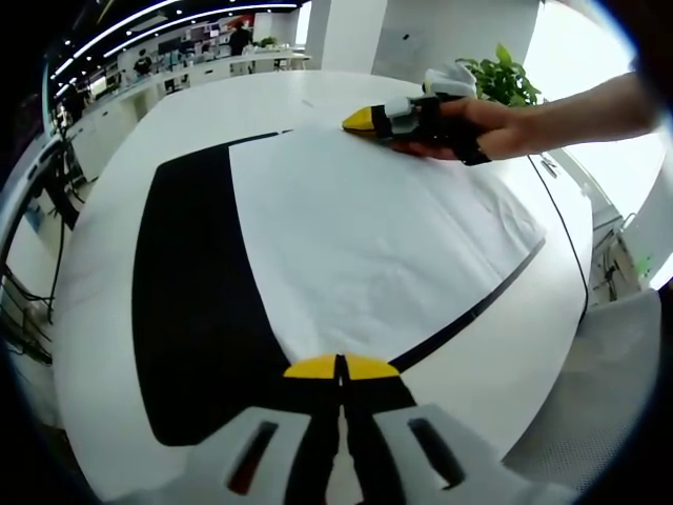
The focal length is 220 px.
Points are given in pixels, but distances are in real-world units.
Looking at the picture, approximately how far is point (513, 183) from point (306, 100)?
0.465 m

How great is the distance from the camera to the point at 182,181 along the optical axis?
0.197 m

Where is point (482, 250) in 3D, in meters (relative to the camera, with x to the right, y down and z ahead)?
(0.136, -0.002, 0.180)

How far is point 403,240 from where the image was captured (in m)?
0.176

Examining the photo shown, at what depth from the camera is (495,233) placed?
0.652ft

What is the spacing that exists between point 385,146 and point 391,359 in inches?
10.07

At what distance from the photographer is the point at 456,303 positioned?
5.81 inches

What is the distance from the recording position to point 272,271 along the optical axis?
0.148 meters

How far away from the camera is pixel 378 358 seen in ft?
0.402

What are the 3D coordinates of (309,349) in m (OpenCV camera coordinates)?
(-0.017, 0.057, 0.121)

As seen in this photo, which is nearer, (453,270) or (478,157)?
(453,270)

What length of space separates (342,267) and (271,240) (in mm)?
57

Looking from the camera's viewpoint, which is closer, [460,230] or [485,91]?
[460,230]

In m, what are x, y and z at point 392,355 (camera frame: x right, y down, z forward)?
(0.033, 0.063, 0.124)

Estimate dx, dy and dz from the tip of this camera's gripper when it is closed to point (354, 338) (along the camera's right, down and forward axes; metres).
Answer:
(0.006, -0.007, 0.013)

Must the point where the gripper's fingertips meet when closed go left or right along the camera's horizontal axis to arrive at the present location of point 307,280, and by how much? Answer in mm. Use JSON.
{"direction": "left", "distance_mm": 25}

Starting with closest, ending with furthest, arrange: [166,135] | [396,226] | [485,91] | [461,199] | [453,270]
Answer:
[453,270], [396,226], [461,199], [166,135], [485,91]

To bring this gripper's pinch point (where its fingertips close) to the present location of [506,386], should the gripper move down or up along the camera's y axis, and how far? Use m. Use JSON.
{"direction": "down", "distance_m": 0.048}

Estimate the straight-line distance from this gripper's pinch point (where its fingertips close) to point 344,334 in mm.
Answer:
16

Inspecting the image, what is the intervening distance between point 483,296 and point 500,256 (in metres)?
0.060

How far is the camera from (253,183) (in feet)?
0.660

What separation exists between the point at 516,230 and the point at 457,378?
0.199 meters

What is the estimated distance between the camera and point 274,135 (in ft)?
0.890

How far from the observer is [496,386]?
11.4 centimetres

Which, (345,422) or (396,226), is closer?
(345,422)

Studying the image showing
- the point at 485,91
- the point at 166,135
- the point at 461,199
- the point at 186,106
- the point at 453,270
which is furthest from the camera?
the point at 485,91

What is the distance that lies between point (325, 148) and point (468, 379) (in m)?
0.276
